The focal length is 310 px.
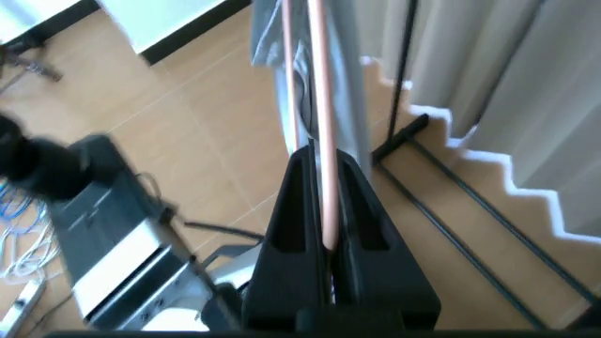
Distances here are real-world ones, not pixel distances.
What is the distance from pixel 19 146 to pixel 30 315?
3.961 feet

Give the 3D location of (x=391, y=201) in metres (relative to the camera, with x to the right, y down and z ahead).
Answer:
(0.325, 0.111, 1.065)

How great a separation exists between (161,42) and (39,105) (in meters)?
0.846

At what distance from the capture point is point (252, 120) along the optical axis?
1.341 meters

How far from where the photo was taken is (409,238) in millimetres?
1006

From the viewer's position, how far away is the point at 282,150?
125.6cm

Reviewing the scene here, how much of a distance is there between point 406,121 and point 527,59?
463 millimetres

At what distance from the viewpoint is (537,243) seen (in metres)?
0.906

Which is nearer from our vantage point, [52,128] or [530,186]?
[530,186]

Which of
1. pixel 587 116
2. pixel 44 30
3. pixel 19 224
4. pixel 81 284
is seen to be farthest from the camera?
pixel 44 30

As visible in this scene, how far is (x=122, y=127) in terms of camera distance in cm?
152.0

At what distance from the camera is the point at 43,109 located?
68.27 inches

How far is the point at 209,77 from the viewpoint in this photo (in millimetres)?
1505

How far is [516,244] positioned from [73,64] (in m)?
2.382

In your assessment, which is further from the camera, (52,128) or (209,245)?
(52,128)

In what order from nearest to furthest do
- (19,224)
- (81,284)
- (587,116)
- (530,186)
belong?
(81,284) < (587,116) < (530,186) < (19,224)

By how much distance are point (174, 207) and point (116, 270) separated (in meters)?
0.912

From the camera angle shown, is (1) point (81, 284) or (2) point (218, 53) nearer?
(1) point (81, 284)

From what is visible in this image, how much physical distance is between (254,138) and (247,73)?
369 millimetres

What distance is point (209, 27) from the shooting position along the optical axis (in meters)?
1.699

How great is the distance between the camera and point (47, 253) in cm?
125.6

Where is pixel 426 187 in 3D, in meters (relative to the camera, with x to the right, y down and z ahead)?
(0.445, 0.061, 1.052)

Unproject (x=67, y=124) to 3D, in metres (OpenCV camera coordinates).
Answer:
(-1.253, -0.246, 1.633)
